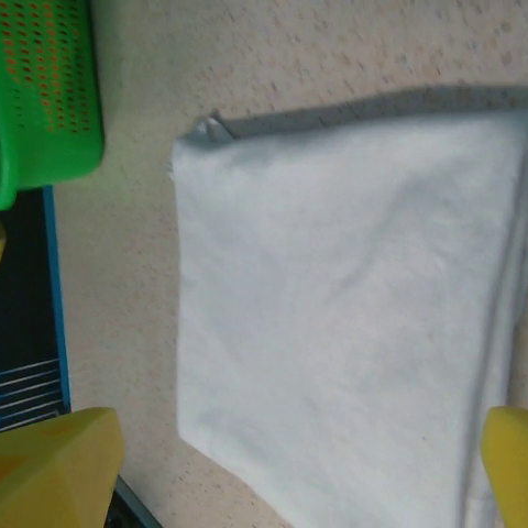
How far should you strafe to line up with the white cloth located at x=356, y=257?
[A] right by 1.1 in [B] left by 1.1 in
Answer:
[A]
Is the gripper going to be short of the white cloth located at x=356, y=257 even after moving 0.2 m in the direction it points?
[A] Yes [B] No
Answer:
[B]
